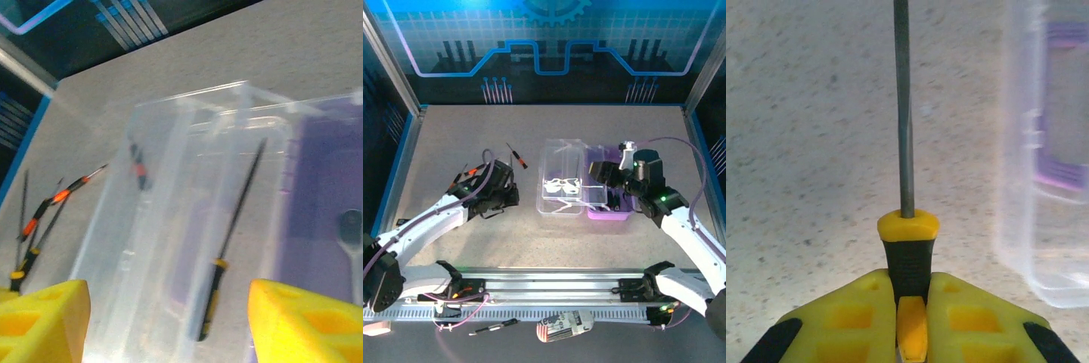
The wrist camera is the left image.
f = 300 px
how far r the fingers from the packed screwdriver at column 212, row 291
Close to 13.7 cm.
